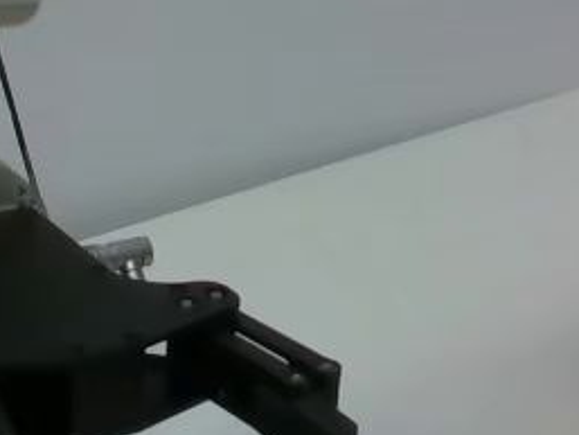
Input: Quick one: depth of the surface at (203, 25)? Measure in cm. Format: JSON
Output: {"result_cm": 86}
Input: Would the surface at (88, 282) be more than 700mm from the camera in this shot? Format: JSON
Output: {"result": false}
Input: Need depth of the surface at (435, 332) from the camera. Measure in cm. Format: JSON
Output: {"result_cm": 60}
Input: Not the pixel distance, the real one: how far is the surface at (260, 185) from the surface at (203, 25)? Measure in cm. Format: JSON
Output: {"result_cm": 11}
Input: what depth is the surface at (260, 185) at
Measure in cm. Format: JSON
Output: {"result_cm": 90}
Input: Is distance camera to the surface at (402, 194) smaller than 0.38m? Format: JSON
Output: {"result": false}
